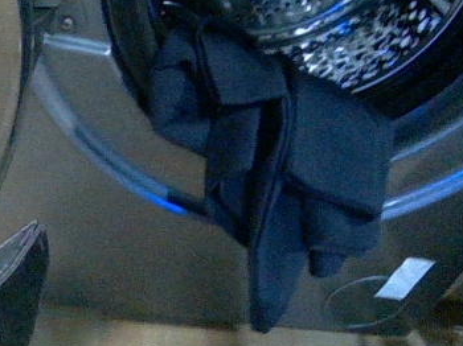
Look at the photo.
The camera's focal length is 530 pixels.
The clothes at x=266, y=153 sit 12.5 inches from the gripper's fingertips.
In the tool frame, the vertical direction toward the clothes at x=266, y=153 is down.
